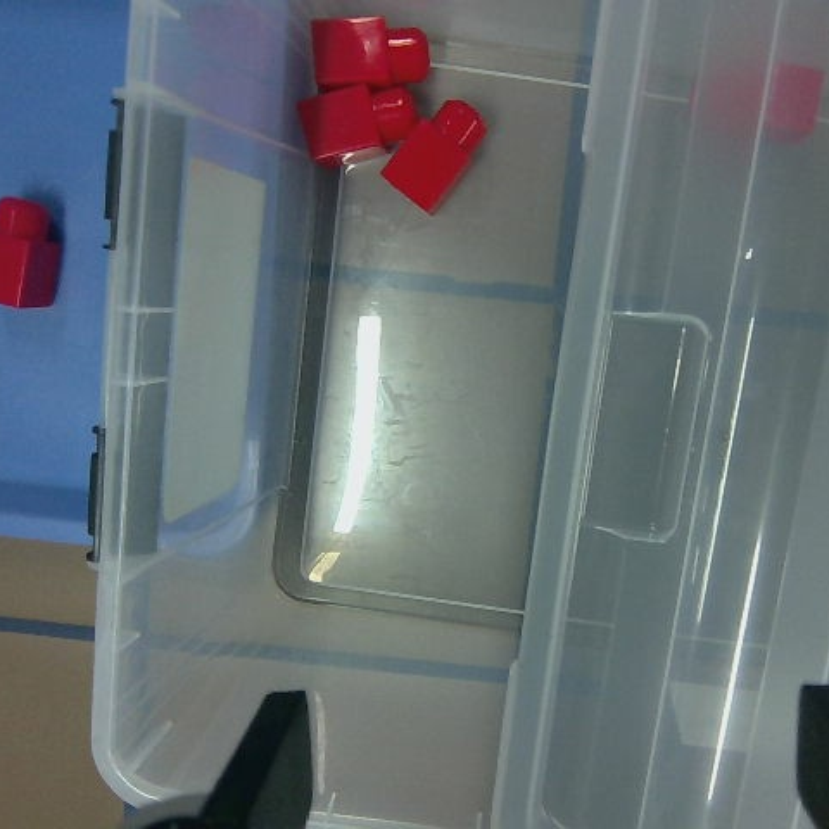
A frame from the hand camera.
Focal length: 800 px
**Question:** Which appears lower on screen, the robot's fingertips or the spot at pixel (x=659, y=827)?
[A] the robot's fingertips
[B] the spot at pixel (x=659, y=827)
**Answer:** [B] the spot at pixel (x=659, y=827)

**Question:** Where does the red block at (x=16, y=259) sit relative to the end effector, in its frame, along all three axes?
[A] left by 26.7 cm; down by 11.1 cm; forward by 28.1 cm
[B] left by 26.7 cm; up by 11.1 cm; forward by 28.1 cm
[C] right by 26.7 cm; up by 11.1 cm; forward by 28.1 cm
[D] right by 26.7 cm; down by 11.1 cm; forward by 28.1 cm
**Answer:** [B] left by 26.7 cm; up by 11.1 cm; forward by 28.1 cm

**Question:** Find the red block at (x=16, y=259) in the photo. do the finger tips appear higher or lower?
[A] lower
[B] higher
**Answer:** [A] lower

